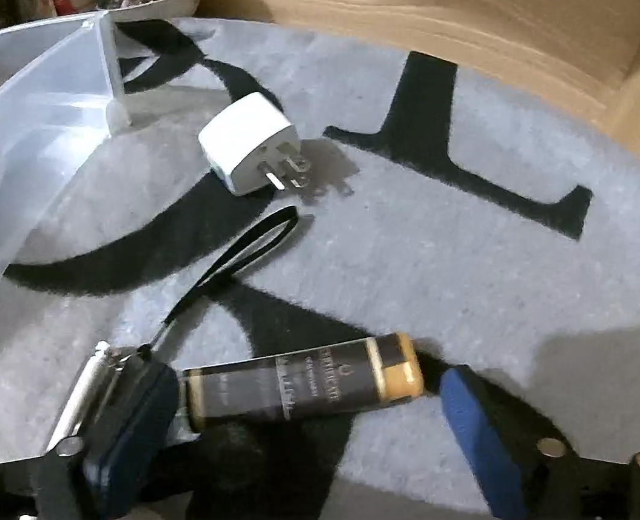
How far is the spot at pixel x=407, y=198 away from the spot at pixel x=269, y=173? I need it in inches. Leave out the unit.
2.7
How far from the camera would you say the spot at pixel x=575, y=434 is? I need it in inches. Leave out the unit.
4.7
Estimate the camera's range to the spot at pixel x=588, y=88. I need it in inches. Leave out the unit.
10.7
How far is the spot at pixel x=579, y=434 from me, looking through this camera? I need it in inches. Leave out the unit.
4.7
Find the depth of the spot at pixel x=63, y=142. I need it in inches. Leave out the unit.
6.3
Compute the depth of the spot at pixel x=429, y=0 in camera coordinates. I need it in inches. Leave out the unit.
10.7
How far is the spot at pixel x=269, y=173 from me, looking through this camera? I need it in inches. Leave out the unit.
6.5
